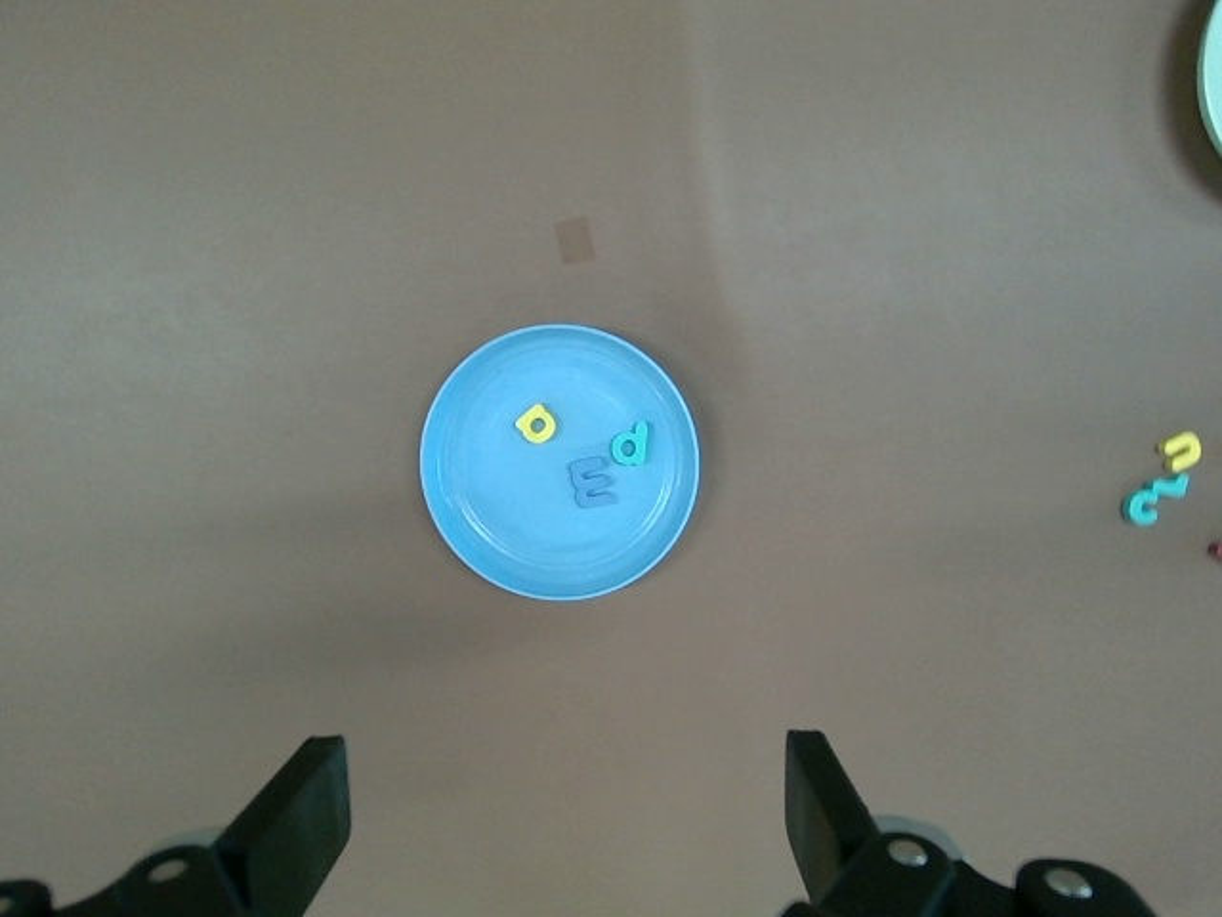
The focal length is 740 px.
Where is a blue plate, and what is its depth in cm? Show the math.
Pixel: (562, 497)
Edge pixels: (421, 462), (697, 462)
Span in pixels = 697 - 421 = 276 px
Real span ~ 19.6 cm
Depth = focal length * real span / span in pixels = 740 * 19.6 / 276 = 52.6 cm
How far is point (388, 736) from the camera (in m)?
0.579
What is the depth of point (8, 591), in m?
0.560
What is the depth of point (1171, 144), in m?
0.514
